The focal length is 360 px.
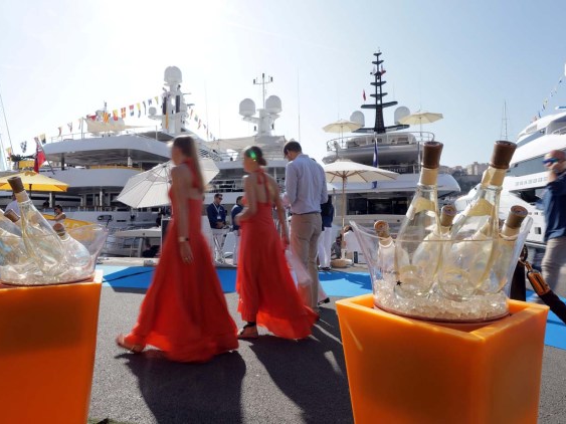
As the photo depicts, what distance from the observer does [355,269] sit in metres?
6.72

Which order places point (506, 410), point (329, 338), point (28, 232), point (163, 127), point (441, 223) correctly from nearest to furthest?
point (506, 410) < point (441, 223) < point (28, 232) < point (329, 338) < point (163, 127)

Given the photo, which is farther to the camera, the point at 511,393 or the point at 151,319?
the point at 151,319

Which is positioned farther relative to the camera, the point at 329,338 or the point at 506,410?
the point at 329,338

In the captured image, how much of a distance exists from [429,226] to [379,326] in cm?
31

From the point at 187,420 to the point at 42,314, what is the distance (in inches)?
34.5

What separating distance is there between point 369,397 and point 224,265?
6446mm

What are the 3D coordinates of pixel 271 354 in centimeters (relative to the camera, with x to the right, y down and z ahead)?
(-8, 104, 267)

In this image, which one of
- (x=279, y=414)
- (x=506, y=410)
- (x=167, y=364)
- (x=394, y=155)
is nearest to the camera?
(x=506, y=410)

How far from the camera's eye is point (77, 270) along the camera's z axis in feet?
4.68

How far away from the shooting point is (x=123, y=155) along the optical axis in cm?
2058

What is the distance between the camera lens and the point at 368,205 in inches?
669

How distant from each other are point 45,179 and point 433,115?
16.5 meters

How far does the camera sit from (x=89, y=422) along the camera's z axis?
1.68 m

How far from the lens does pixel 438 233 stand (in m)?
1.02

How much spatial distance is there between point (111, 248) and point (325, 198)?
10.4 metres

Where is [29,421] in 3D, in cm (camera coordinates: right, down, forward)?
(-92, 76, 129)

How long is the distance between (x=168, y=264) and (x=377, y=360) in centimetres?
192

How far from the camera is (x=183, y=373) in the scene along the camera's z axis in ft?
7.52

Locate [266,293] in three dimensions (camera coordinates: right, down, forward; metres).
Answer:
(-0.13, 0.67, 2.98)

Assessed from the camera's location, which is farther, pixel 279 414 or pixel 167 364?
pixel 167 364

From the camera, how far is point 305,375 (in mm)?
2302

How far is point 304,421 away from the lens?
69.6 inches
